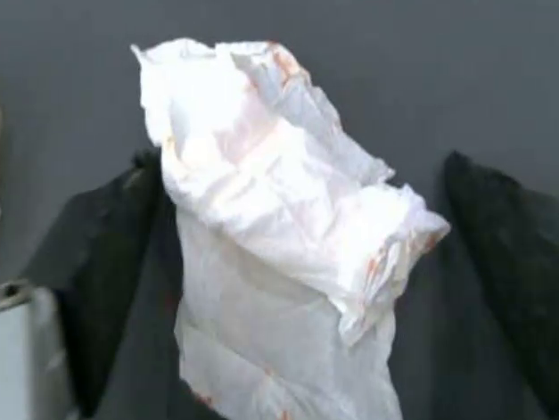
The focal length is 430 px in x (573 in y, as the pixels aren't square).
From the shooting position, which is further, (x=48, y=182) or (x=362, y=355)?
(x=48, y=182)

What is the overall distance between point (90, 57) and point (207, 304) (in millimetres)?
90

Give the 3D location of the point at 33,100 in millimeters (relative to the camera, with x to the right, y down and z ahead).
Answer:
(-82, -27, 141)

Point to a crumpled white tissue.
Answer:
[283,237]

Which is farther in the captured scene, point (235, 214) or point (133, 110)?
point (133, 110)

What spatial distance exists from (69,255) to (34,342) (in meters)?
0.018

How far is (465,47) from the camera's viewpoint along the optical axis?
0.526 feet

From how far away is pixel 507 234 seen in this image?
0.101m

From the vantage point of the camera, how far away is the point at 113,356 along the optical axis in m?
0.097

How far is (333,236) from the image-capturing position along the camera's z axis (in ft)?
0.319

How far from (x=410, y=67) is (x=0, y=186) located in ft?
0.450

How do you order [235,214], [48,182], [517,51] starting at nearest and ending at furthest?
[235,214] → [48,182] → [517,51]

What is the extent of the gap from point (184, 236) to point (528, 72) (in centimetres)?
13.1

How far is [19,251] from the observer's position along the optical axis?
12.2 centimetres

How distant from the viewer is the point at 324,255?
0.315 feet

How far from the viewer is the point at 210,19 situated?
0.160 meters

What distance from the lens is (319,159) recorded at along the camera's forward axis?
0.102 meters

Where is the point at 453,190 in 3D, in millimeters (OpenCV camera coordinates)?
(48, -4, 122)
